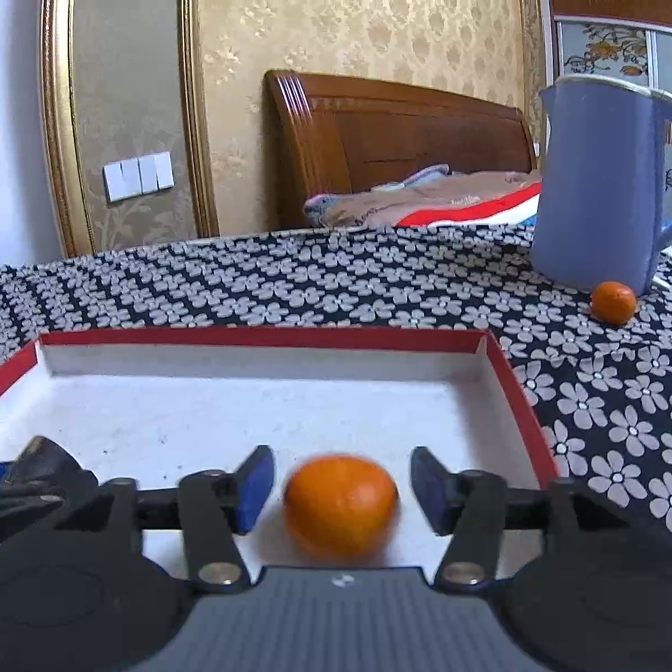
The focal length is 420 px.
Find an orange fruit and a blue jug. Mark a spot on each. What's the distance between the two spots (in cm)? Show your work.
Orange fruit: at (340, 501), depth ≈ 13.0 cm
Blue jug: at (597, 230), depth ≈ 36.0 cm
Gap in the image plane ≈ 31.9 cm
Depth gap = 36.0 - 13.0 = 23.0 cm
Distance = sqrt(gap in the image plane^2 + depth gap^2) = sqrt(31.9^2 + 23.0^2) = 39.3 cm
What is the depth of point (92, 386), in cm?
25.4
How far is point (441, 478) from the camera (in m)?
0.10
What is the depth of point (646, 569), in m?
0.05
